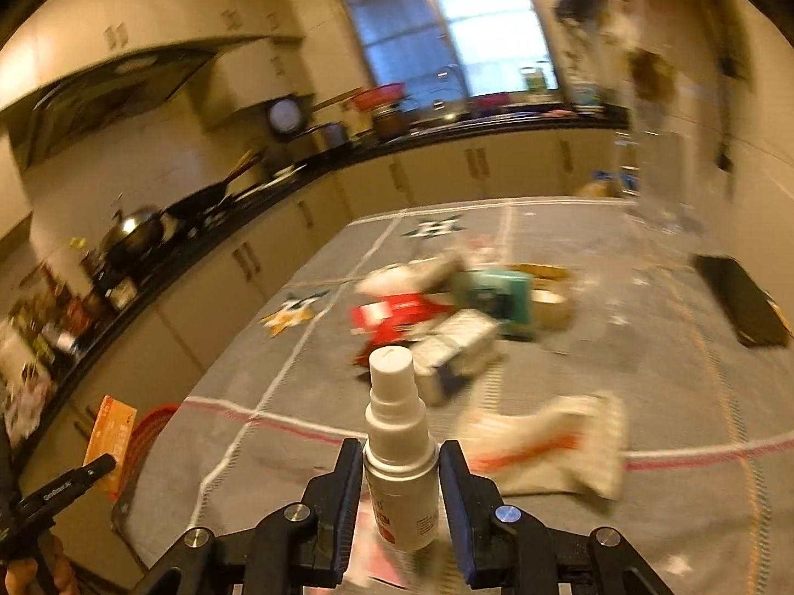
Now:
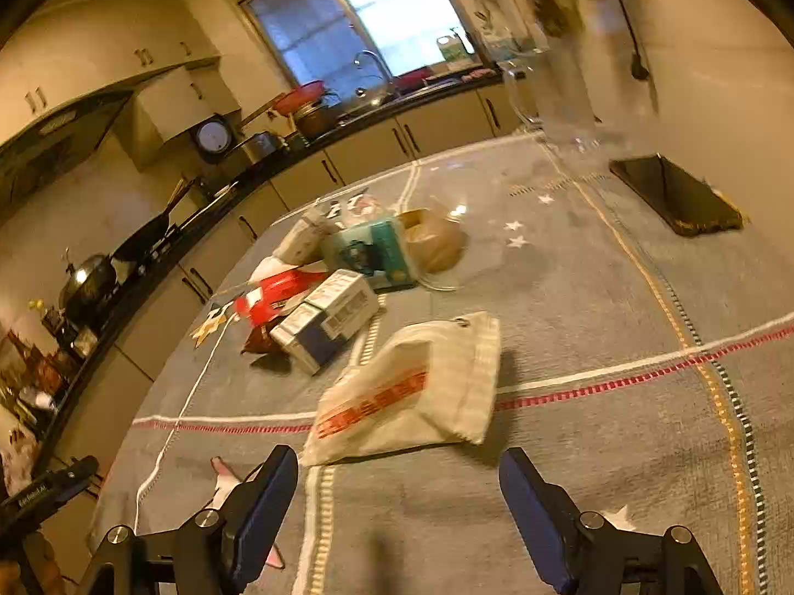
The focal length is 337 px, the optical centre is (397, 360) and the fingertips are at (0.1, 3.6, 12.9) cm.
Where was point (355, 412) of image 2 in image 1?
[509, 459]
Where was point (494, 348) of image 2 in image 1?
[618, 422]
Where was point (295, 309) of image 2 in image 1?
[427, 338]
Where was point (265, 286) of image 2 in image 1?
[390, 304]
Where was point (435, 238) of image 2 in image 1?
[560, 303]
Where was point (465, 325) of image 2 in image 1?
[602, 402]
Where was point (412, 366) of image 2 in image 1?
[565, 430]
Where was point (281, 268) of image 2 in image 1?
[401, 289]
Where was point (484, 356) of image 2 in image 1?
[612, 430]
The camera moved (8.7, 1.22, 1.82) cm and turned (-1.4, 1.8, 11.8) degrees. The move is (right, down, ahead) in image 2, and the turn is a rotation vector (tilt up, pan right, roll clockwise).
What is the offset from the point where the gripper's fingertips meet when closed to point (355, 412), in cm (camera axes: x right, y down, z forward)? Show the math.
Same point in image 1: (509, 459)
Lens distortion: small
With the camera's turn undone = (509, 459) rotated by (1.4, -1.8, -11.8) degrees = (513, 426)
Parallax in x = 513 - 355 = 158 px
Pixels from centre = 513 - 397 = 116 px
Depth = (focal length * move right - pixels from centre * move ahead) / parallax = (337 * 8.7 - 116 * 1.82) / 158 = (2931.9 - 211.12) / 158 = 2720.78 / 158 = 17.2 cm
Right of the camera = (x - centre x) * depth / focal length = (355 - 397) * 17.2 / 337 = -2.1 cm
Down from the camera = (y - centre y) * depth / focal length = (412 - 360) * 17.2 / 337 = 2.7 cm
Offset = (right, down, depth) - fingertips = (-2.1, 2.7, 17.2) - (0.1, 3.6, 12.9) = (-2.2, -0.9, 4.3) cm
Between the fingers? no
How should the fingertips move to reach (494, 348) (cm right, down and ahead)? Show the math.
Same point in image 1: (618, 422)
Lens distortion: too large to triangulate
Depth: about 15.6 cm
Right of the camera = (x - centre x) * depth / focal length = (494 - 397) * 15.6 / 337 = 4.5 cm
Down from the camera = (y - centre y) * depth / focal length = (348 - 360) * 15.6 / 337 = -0.6 cm
Offset = (right, down, depth) - fingertips = (4.5, -0.6, 15.6) - (0.1, 3.6, 12.9) = (4.4, -4.2, 2.7) cm
Between the fingers? no
